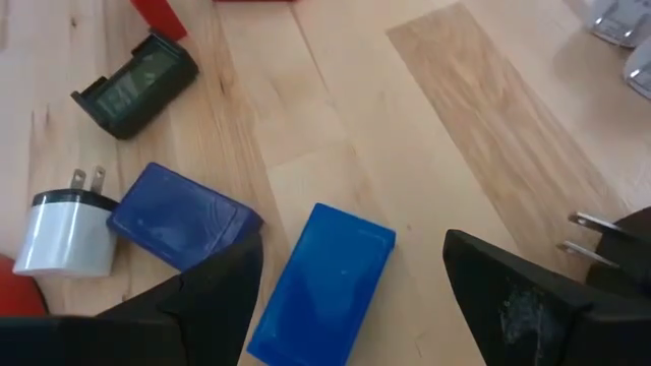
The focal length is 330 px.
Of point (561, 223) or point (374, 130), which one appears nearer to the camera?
point (561, 223)

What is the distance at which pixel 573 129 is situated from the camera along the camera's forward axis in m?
0.146

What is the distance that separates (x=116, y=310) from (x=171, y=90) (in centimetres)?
15.5

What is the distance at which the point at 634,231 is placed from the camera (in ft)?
0.349

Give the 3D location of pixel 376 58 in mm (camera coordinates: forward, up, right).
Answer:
(179, 69, 27)

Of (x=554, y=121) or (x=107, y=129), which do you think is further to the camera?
(x=107, y=129)

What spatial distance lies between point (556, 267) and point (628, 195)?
4.3 cm

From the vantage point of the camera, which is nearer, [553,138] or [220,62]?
[553,138]

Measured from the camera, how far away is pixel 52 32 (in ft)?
0.769

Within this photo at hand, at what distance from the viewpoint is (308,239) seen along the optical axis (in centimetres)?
12.8

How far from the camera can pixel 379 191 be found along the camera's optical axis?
0.487ft

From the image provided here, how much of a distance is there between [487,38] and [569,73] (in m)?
0.043

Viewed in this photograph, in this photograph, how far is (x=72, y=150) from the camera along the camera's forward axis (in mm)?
187

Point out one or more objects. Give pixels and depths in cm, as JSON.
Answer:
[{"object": "small screen", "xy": [137, 85], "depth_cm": 18.2}, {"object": "white plug adapter", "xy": [63, 232], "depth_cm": 13.4}, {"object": "bright blue block", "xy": [323, 285], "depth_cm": 12.0}, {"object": "darker blue block", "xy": [181, 217], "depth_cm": 14.1}]

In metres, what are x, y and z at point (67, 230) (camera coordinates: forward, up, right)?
(0.135, -0.018, -0.107)

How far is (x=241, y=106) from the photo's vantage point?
0.180 m

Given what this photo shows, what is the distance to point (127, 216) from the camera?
145 mm

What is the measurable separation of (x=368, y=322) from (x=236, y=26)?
18.7cm
